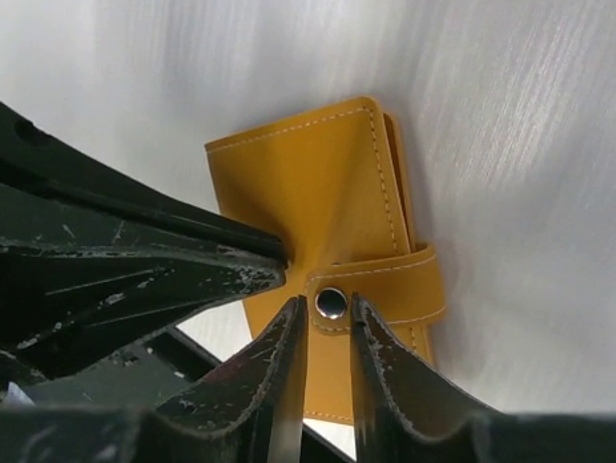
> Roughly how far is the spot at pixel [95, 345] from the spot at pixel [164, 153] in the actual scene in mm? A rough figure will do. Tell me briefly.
Just about 91 millimetres.
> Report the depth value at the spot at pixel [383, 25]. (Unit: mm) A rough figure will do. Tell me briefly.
Roughly 151 millimetres from the viewpoint.
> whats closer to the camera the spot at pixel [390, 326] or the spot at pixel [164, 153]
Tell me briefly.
The spot at pixel [390, 326], I think.
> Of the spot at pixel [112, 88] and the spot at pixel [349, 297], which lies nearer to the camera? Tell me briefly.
Should be the spot at pixel [349, 297].
